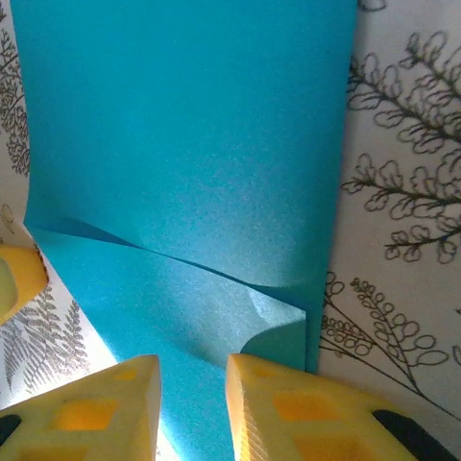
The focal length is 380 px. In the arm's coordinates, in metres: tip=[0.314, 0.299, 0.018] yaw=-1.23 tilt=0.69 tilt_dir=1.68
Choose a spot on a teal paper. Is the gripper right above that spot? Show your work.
Teal paper: at (186, 117)
Where the gripper would land: (206, 363)
Gap right in the picture: about -0.004 m
Gap up in the picture: about 0.062 m
Picture right, in the arm's axes = (cos(yaw), sin(yaw)) = (cos(-1.23), sin(-1.23)) = (0.334, -0.942)
Picture up, in the arm's axes = (-sin(yaw), cos(yaw)) = (0.942, 0.334)
Move = gap right * picture right + gap up * picture up = -0.004 * (0.334, -0.942) + 0.062 * (0.942, 0.334) = (0.057, 0.024) m
Goal = tip + move = (0.314, 0.299) + (0.057, 0.024) = (0.371, 0.323) m
Length of the move = sqrt(0.057^2 + 0.024^2) = 0.062 m
Lined up (within 0.02 m)? 0.062 >= 0.02, so no
